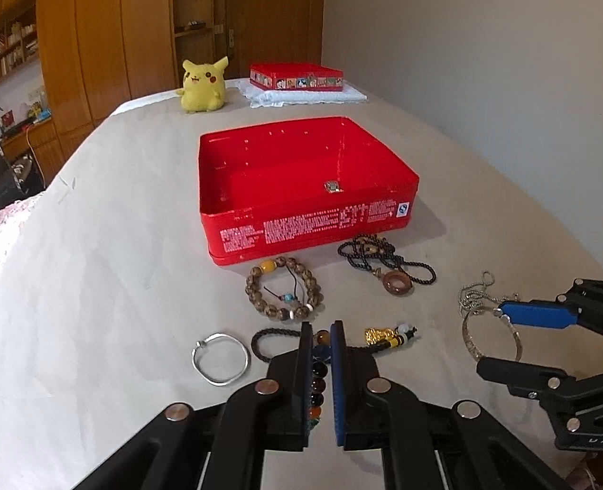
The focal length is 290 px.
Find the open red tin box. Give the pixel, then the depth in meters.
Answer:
(307,221), 0.299 meters

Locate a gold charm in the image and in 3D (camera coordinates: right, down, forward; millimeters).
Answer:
(383, 336), at (70, 79, 235)

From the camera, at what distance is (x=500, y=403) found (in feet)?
0.588

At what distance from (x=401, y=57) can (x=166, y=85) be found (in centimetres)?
162.7

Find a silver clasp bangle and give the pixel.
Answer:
[220, 359]

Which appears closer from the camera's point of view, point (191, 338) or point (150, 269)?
point (191, 338)

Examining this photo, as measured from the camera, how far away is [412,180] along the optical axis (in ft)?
1.047

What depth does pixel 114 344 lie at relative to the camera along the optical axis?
0.739ft

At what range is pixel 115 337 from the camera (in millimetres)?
231

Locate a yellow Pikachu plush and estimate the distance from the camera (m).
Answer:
(203, 86), 0.654 m

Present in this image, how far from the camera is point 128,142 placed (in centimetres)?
59.1

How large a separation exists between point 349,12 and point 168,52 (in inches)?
54.83

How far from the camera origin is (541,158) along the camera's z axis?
2.539 feet

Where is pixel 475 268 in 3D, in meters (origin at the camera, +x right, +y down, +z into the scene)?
(0.203, 0.026, 0.297)

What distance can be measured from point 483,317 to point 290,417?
25.9 centimetres

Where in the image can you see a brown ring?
[397, 290]

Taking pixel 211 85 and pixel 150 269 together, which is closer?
pixel 150 269

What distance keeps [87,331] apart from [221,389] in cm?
16.4

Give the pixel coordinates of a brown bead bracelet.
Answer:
(284, 295)

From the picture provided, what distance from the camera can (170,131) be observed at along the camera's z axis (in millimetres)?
616

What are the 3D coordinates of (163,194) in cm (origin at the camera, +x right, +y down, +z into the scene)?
(-21.3, -7.9, 40.8)

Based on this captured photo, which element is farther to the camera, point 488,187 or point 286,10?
point 286,10

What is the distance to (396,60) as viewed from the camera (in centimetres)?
143.2
